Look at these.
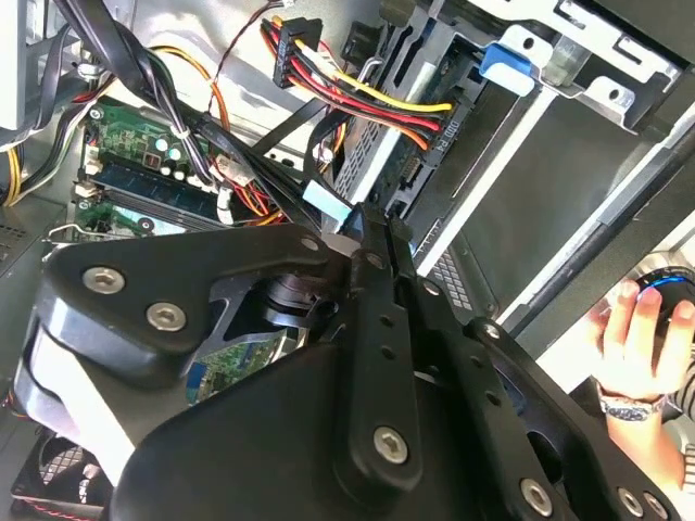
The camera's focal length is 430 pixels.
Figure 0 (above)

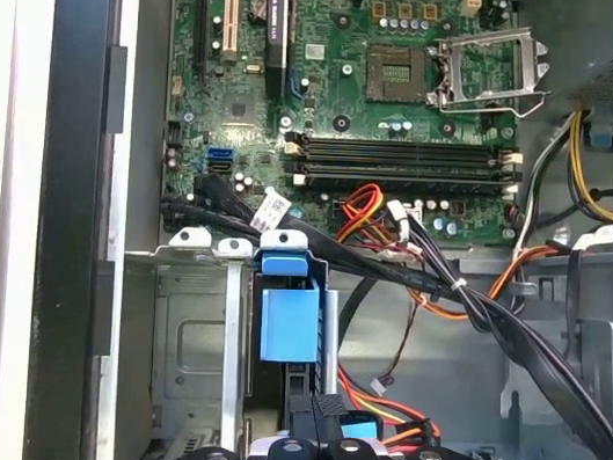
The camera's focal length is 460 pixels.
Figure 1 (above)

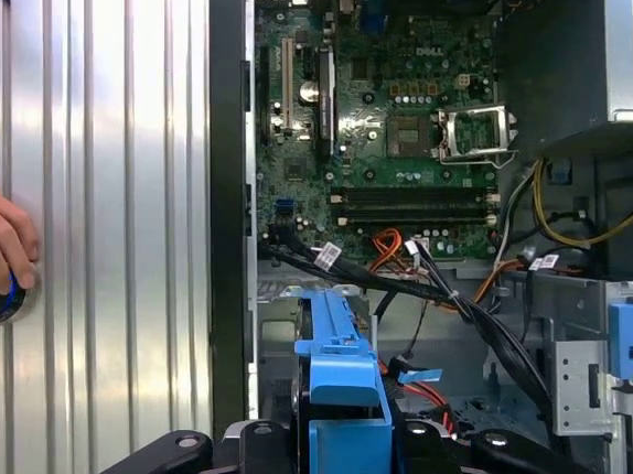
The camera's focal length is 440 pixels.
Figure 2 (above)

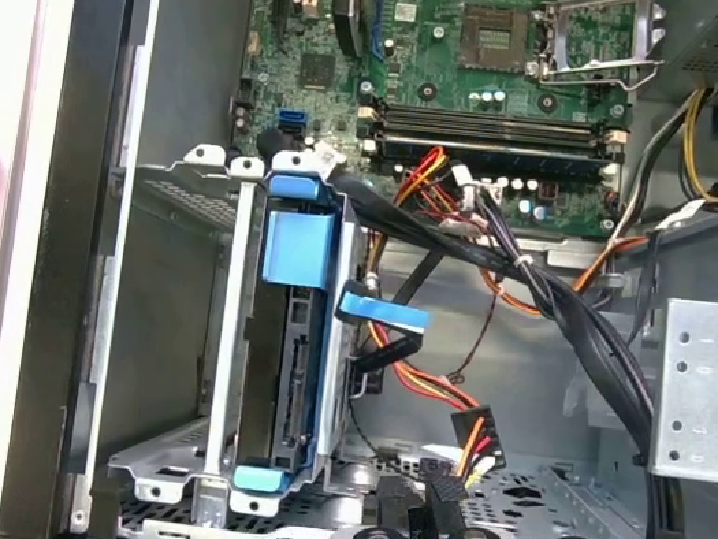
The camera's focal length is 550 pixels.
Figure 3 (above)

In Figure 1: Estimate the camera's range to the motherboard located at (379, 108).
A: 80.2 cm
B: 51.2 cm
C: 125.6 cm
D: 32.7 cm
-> D: 32.7 cm
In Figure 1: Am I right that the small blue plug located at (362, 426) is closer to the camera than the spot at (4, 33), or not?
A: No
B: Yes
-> B: Yes
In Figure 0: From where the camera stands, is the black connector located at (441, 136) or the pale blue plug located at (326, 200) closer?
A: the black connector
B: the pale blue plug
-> A: the black connector
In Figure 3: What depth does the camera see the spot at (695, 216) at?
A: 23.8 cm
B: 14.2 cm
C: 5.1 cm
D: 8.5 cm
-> A: 23.8 cm
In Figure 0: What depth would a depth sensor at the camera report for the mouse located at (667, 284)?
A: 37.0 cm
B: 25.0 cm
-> A: 37.0 cm
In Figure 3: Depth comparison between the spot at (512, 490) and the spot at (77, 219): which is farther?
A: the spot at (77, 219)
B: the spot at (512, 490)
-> B: the spot at (512, 490)
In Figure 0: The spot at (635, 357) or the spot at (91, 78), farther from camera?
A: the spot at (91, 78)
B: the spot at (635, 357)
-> B: the spot at (635, 357)
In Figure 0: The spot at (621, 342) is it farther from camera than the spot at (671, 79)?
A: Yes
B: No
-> A: Yes
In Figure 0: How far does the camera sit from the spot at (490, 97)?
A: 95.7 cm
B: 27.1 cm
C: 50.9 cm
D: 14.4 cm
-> D: 14.4 cm
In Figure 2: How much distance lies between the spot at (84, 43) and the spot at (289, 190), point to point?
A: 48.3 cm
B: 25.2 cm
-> B: 25.2 cm
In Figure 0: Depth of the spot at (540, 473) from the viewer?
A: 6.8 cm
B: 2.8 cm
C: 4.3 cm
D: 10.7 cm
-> A: 6.8 cm
